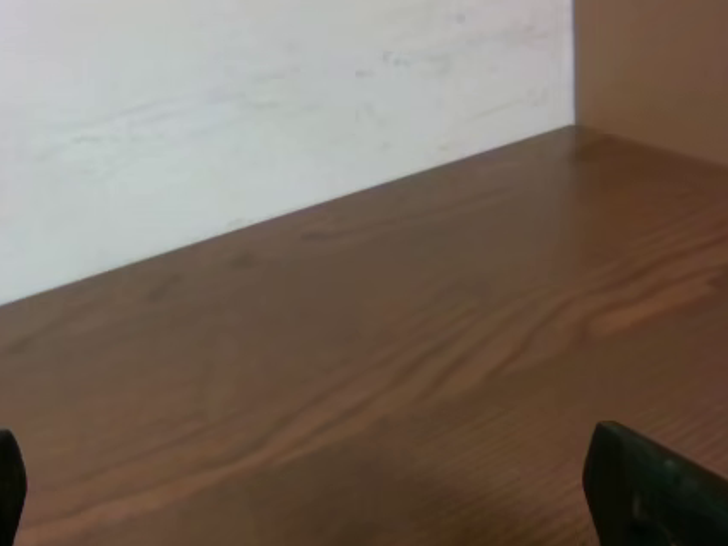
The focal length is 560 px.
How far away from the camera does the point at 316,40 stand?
22.47 inches

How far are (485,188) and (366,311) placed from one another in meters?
0.247

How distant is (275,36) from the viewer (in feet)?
1.813

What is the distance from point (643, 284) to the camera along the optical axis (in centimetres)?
42.6

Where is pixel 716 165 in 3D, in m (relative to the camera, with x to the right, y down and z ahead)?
(0.337, -0.104, 0.580)

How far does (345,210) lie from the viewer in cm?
61.8

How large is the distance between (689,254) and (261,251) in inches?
14.42

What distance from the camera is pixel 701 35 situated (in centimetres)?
56.7

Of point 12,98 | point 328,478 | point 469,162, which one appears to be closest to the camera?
point 328,478

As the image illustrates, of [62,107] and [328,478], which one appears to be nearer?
[328,478]

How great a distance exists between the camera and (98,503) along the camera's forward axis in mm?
306

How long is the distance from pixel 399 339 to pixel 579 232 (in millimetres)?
203

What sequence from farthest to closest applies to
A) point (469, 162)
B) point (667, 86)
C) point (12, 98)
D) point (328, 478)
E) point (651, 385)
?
point (469, 162) > point (667, 86) > point (12, 98) > point (651, 385) > point (328, 478)

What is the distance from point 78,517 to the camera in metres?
0.299

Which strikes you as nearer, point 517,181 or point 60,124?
point 60,124

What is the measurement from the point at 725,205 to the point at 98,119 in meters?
0.570

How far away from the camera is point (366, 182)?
2.165ft

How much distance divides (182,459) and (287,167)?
0.367m

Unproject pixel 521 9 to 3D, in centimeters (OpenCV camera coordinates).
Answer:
(17.4, -29.7, 65.2)

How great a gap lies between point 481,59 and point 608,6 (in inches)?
5.59

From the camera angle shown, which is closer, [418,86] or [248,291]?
[248,291]

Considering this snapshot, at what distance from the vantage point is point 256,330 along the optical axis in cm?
44.0

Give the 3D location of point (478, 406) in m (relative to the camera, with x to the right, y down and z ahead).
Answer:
(0.066, 0.079, 0.341)
